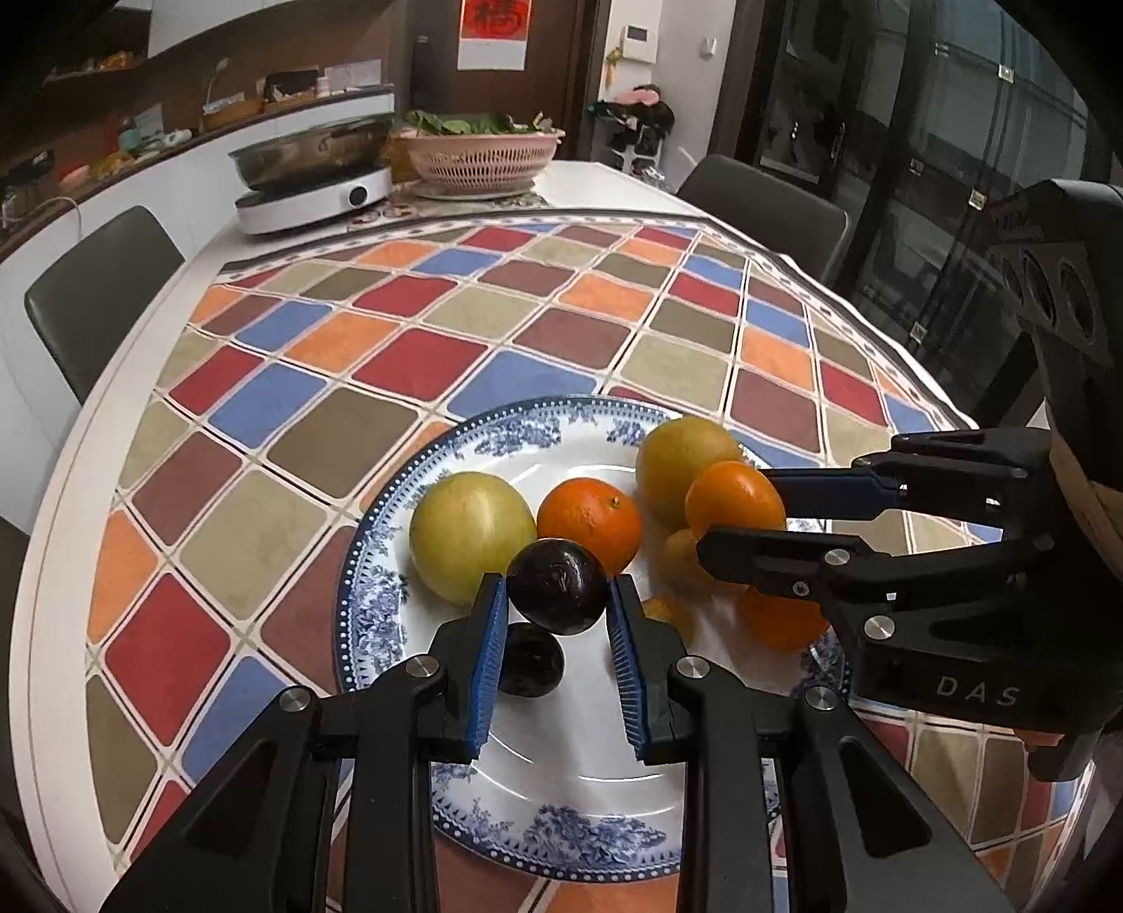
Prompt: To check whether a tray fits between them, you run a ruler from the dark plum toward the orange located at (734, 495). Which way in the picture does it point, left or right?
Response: right

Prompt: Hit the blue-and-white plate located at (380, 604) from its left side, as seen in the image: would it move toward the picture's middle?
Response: yes

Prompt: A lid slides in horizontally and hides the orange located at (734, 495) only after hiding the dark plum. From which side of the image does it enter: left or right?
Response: left

